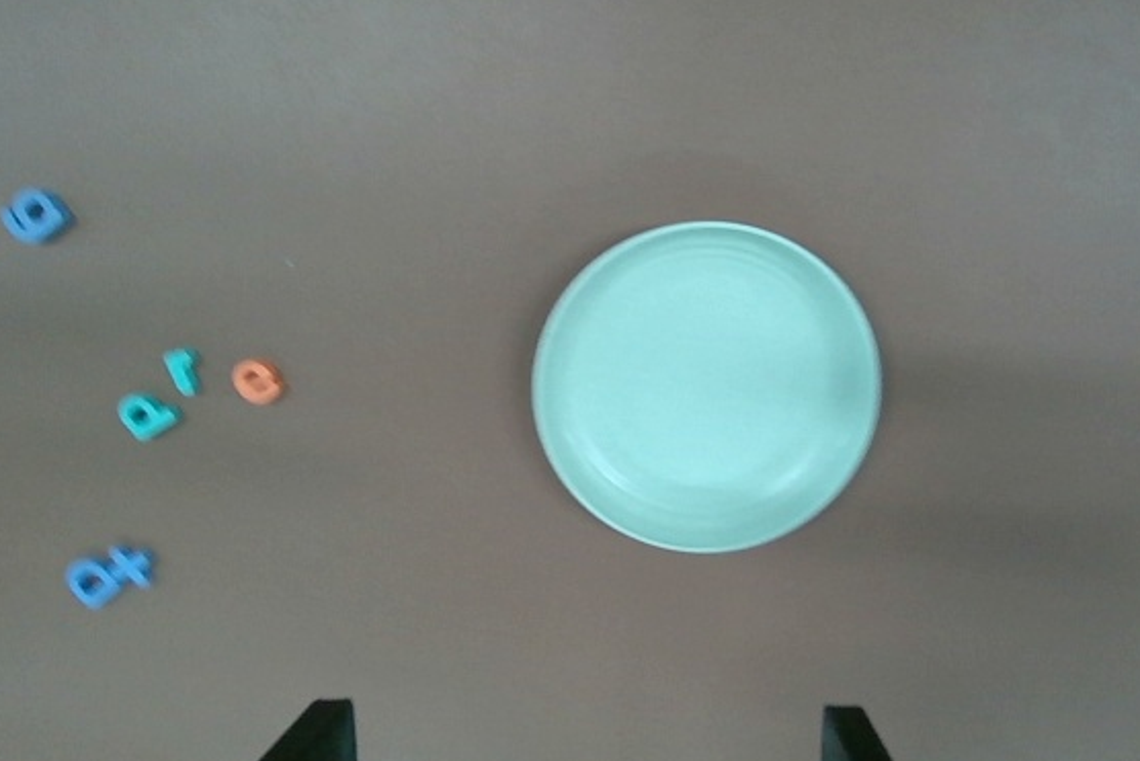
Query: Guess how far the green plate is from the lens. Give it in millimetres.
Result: 473
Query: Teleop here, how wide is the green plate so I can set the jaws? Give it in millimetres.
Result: 200
